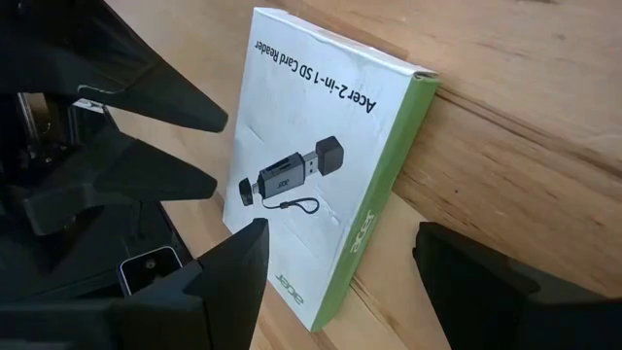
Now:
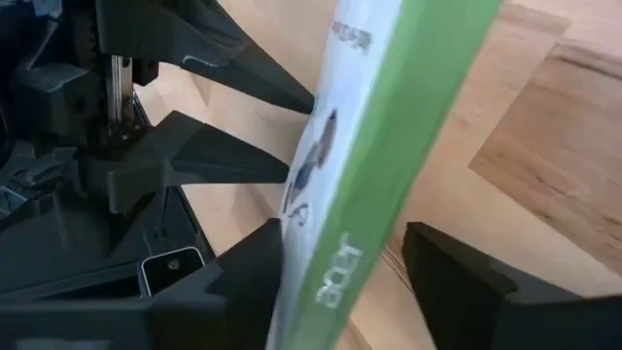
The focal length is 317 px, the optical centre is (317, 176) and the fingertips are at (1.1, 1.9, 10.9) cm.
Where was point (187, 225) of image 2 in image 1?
[163, 225]
